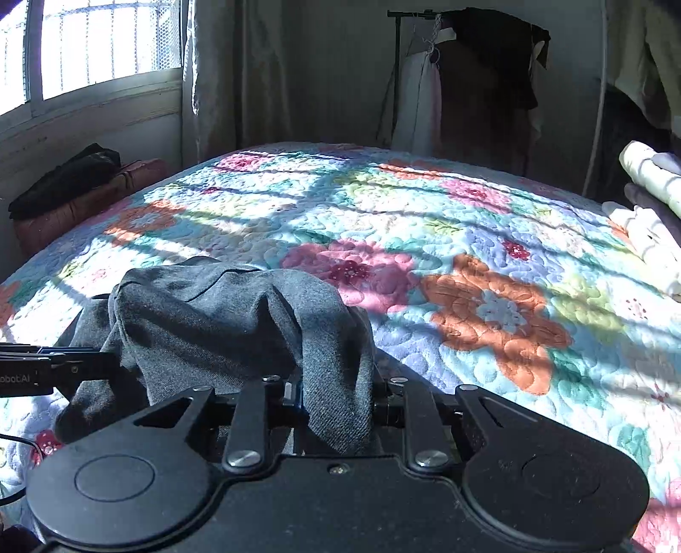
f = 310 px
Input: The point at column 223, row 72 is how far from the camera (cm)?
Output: 80.4 cm.
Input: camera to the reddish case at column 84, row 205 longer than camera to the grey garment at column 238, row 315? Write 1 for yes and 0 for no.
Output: 1
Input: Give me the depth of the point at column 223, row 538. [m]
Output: 0.036 m.
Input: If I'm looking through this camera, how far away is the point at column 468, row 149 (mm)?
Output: 965 mm.
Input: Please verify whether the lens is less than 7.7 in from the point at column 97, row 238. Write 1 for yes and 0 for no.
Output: 0
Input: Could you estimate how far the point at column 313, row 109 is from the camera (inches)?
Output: 45.8 in.
